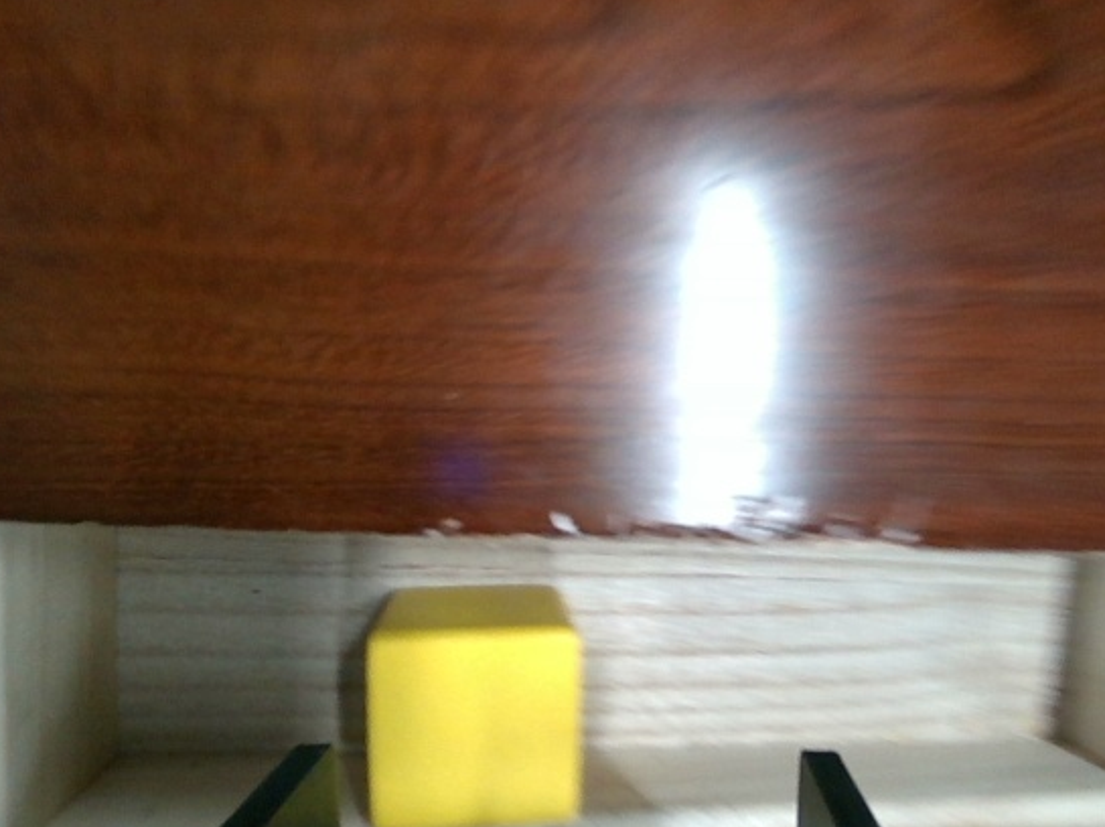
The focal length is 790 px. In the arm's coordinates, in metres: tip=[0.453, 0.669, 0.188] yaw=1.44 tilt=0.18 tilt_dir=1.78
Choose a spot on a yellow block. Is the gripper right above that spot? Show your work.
Yellow block: pixel (471, 667)
Where the gripper would land: (565, 731)
Offset right in the image: about -0.021 m
Offset up in the image: about 0.016 m
Image right, in the arm's axes = (cos(yaw), sin(yaw)) = (cos(1.44), sin(1.44)) = (0.130, 0.991)
Image up, in the arm's axes = (-sin(yaw), cos(yaw)) = (-0.991, 0.130)
Move = offset right * image right + offset up * image up = -0.021 * (0.130, 0.991) + 0.016 * (-0.991, 0.130) = (-0.019, -0.019) m
Target = tip + move = (0.453, 0.669) + (-0.019, -0.019) = (0.434, 0.650) m
Distance to move = sqrt((-0.019)^2 + (-0.019)^2) = 0.027 m
Lined up (within 0.02 m)? 0.027 >= 0.02, so no
